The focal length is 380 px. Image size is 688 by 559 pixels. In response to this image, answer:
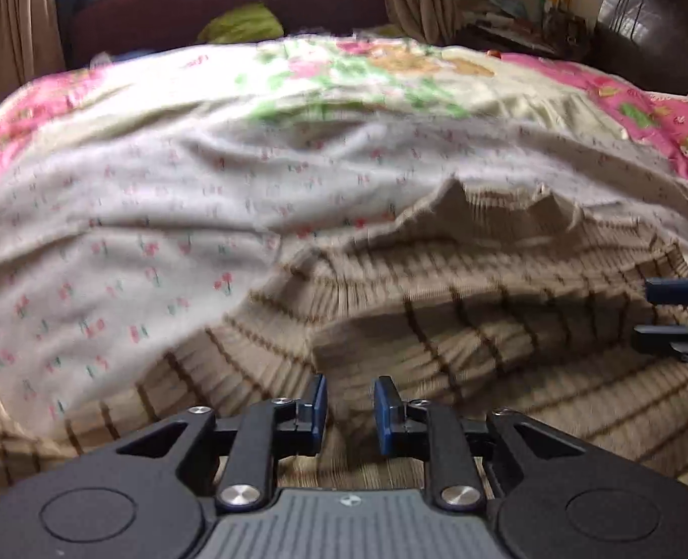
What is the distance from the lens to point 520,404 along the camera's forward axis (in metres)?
0.179

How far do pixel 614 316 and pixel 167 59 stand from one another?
999mm

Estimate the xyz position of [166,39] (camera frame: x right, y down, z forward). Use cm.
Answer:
(-88.4, -120.3, 143.2)

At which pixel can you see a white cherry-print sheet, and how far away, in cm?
(145,229), 25.5 cm

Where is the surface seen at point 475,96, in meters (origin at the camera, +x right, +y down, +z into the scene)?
(0.203, -0.289, 0.514)

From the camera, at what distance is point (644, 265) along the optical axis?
25.7 cm

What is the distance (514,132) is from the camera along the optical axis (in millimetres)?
436

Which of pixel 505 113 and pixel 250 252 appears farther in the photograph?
pixel 505 113

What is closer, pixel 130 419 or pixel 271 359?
pixel 130 419

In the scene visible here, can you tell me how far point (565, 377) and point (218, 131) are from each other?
0.399m

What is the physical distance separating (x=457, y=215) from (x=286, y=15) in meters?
1.804

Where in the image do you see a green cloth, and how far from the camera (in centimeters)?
(241, 25), 135.9 centimeters

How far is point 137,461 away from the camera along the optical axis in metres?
0.062

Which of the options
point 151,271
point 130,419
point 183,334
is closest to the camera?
point 130,419

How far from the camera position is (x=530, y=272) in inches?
9.93

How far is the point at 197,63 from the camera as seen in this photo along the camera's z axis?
0.684 metres

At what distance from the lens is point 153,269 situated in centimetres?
23.3

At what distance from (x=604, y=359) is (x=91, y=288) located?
34.1cm

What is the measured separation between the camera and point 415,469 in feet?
0.492
